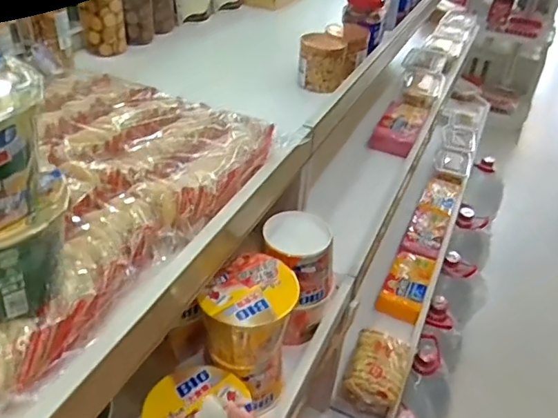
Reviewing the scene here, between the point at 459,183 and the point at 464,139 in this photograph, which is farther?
the point at 464,139

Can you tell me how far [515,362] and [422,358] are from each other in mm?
574

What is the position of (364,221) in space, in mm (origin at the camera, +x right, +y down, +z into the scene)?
(240, 36, 1483)

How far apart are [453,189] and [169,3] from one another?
1257 mm

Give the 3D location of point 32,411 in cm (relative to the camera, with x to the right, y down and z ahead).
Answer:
(-21.6, 17.8, 47.2)

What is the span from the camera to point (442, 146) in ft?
7.640

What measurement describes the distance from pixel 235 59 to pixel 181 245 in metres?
0.962

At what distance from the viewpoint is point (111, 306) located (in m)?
0.595

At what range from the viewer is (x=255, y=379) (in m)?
0.806

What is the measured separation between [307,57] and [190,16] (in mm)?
479

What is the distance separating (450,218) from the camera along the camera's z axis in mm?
1945

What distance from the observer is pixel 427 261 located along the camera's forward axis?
1.657 m

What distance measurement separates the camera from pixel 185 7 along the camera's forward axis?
4.707ft

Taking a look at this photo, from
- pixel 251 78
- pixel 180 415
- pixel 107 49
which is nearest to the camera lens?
pixel 180 415

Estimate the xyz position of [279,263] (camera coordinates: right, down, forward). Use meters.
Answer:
(0.001, 0.084, 0.819)

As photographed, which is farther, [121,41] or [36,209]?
[121,41]

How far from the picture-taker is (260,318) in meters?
0.735

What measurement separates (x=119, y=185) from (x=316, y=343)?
1.471ft

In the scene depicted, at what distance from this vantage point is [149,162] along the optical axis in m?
0.739

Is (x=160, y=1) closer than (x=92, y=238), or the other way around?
(x=92, y=238)

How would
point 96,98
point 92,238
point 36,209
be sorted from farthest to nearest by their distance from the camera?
point 96,98, point 92,238, point 36,209

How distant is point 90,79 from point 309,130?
407 mm

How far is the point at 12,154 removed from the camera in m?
0.417
